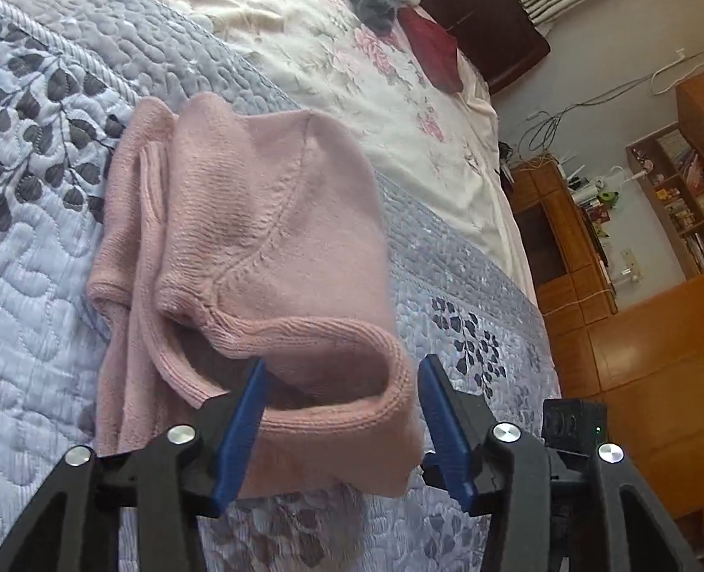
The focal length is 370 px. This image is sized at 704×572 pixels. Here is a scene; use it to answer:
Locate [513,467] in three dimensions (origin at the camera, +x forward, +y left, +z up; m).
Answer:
(0.065, -0.033, -0.038)

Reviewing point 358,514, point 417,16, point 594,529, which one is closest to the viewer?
point 594,529

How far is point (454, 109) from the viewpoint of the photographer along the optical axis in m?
1.121

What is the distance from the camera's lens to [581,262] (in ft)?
5.880

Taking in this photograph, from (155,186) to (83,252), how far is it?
0.193ft

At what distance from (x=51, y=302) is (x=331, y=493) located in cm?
22.7

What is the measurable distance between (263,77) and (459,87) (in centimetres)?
107.6

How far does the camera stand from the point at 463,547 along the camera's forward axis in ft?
1.109

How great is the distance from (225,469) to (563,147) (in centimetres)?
270.6

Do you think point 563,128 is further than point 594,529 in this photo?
Yes

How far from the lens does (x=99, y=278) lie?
0.160 metres

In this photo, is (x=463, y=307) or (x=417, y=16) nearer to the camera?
(x=463, y=307)

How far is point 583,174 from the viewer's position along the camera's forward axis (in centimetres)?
218.1

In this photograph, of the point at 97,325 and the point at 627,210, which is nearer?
the point at 97,325

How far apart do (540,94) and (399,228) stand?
1966 millimetres

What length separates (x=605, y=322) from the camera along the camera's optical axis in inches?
62.52

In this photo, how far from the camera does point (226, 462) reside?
0.071 meters

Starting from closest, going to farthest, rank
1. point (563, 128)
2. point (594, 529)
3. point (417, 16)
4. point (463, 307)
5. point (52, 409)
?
point (594, 529) → point (52, 409) → point (463, 307) → point (417, 16) → point (563, 128)

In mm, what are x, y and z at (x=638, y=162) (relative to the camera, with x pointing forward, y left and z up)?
(1962, -2092, 857)

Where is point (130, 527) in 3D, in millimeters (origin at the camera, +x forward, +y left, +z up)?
(132, 111, -125)

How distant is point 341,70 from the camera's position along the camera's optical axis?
1.912 feet

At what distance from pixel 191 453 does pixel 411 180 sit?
0.601 m

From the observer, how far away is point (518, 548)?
4.5cm
